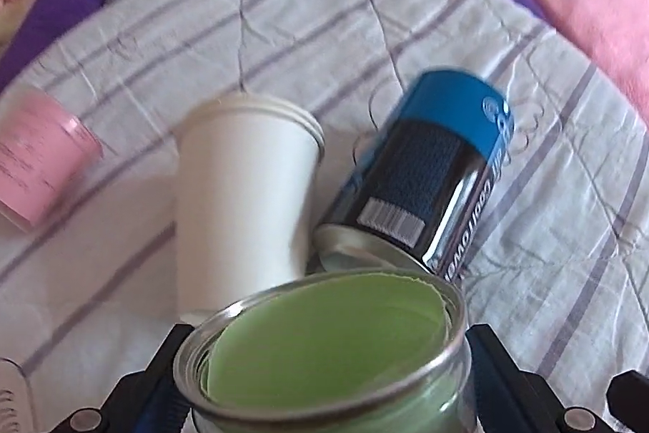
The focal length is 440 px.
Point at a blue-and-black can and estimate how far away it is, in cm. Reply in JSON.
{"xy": [412, 201], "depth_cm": 17.0}
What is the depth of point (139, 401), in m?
0.079
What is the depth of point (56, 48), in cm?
31.6
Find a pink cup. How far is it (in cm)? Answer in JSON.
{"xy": [43, 146], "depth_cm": 20.0}
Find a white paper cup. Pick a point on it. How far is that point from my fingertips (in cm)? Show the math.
Where the fingertips would meet: at (328, 331), depth ≈ 13.1 cm
White paper cup: at (249, 149), depth ≈ 18.1 cm
Ahead = object depth − fingertip depth = 18.1 − 13.1 = 5.0 cm
Right of the fingertips ≈ -3.3 cm
Down from the fingertips ≈ -6.2 cm
Total distance = √(ahead² + right² + down²) = √(5.0² + (-3.3)² + (-6.2)²) = 8.6 cm
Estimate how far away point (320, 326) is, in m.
0.103
